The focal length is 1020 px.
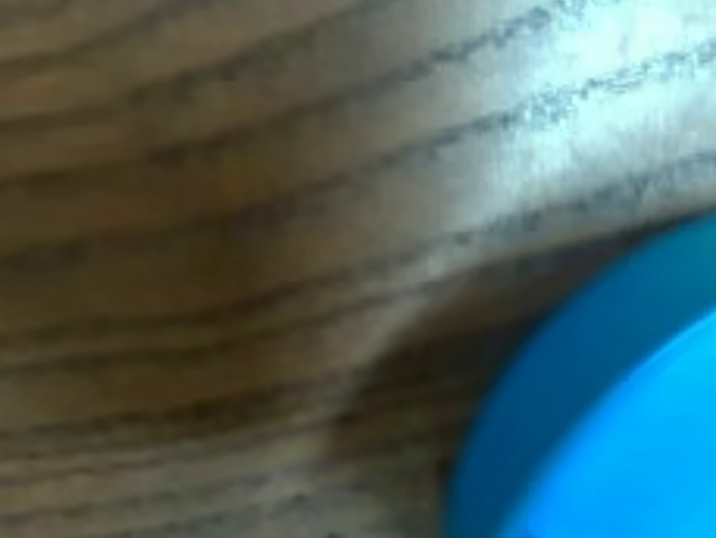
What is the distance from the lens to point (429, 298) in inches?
4.59

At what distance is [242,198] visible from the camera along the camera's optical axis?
115 mm

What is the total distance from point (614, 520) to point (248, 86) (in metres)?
0.063

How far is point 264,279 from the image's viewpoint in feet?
0.383

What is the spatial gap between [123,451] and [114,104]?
40 mm

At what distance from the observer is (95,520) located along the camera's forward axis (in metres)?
0.122

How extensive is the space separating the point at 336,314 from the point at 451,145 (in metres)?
0.023

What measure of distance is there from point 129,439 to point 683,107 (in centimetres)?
7.4

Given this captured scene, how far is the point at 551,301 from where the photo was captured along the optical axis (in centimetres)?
11.6

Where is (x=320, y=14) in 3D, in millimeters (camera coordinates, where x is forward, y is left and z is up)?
(112, 4, 28)

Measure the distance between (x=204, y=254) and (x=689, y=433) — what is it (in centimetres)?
5.8

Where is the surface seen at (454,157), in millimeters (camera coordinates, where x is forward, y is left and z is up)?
(114, -11, 13)

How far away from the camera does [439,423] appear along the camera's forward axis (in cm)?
11.9

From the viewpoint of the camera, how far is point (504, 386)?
115 mm

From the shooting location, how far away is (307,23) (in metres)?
0.112

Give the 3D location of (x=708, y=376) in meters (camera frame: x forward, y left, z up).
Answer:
(0.110, -0.039, -0.012)

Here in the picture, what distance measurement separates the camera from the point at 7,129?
0.115 m
